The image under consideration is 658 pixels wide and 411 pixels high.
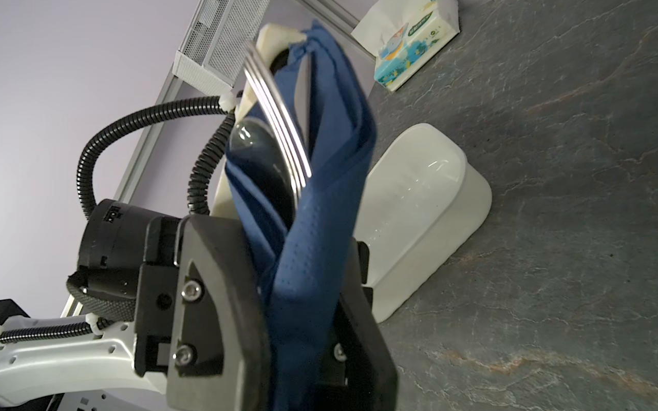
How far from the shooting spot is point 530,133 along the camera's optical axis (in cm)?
42.2

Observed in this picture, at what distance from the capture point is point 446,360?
0.372 m

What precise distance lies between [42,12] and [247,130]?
0.755 meters

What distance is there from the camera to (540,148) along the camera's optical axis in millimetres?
403

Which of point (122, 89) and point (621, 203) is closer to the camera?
point (621, 203)

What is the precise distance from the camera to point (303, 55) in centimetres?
9.8

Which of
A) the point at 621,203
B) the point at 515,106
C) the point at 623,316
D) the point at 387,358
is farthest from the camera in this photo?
the point at 515,106

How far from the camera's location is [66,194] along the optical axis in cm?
60.0

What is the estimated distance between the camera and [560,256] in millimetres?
337

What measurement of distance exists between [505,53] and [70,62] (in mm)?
718

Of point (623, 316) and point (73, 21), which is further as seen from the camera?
point (73, 21)

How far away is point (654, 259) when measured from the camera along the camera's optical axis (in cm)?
28.7

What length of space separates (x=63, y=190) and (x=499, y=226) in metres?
0.719

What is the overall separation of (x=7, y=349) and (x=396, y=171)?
492 millimetres

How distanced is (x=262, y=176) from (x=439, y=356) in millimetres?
347

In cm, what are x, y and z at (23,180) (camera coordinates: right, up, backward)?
(-57.7, 4.6, -57.0)

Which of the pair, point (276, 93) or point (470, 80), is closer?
point (276, 93)

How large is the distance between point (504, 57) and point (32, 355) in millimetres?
618

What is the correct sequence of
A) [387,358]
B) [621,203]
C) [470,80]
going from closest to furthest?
[387,358], [621,203], [470,80]

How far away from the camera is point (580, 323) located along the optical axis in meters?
0.302

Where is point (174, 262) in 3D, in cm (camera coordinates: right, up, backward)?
(-6.7, -2.3, -14.1)

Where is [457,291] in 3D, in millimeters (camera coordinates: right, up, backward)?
(134, -89, -401)

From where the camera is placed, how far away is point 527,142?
41.8cm
